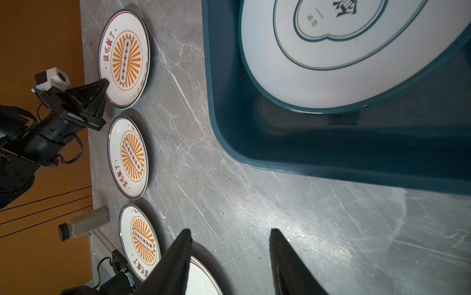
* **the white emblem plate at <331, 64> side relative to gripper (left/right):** Right.
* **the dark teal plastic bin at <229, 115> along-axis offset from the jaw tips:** 0.105 m.
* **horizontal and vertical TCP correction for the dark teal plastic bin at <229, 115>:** 0.002 m to the right and 0.034 m up.
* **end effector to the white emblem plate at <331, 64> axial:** 0.104 m.
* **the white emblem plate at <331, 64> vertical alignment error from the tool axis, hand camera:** 0.079 m up.
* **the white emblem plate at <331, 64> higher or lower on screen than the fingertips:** Higher.
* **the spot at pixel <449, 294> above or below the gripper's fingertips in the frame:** Below.
